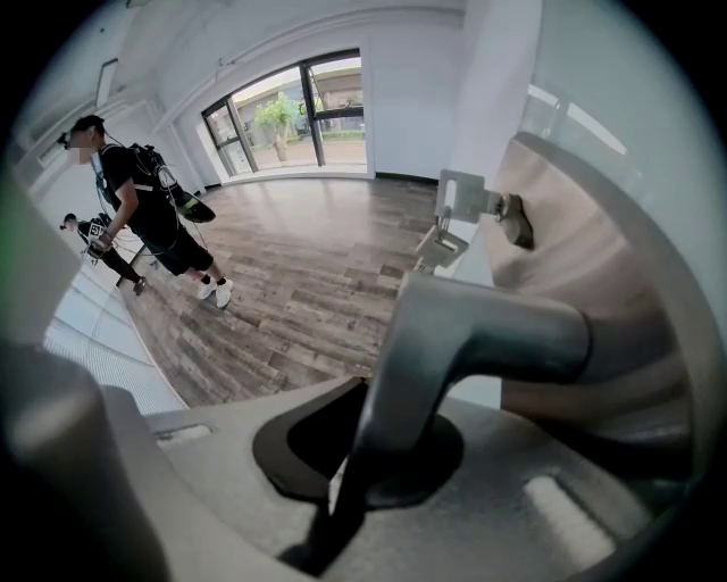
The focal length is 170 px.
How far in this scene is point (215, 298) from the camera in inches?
52.19

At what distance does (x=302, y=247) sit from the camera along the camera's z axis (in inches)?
61.98

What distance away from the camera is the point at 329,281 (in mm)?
1346

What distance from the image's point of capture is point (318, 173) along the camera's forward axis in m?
2.37

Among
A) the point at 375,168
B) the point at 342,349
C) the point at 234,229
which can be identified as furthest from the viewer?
the point at 375,168

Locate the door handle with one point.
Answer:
[478,331]

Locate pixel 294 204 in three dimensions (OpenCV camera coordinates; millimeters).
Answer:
(-959, -1179, 2034)

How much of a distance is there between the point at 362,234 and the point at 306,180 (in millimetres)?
1812

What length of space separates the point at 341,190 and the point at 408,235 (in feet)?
4.16

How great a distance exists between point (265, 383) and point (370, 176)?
9.021ft

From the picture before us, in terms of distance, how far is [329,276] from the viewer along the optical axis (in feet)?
4.49

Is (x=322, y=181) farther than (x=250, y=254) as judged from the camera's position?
Yes

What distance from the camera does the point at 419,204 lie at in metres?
1.85

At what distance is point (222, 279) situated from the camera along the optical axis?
1.32 m

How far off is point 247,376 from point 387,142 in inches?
112.59

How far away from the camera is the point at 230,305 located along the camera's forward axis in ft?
4.20

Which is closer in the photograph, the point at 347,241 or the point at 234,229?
the point at 347,241

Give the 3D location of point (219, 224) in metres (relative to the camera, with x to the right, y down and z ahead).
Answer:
(-2.191, -1.020, 1.998)
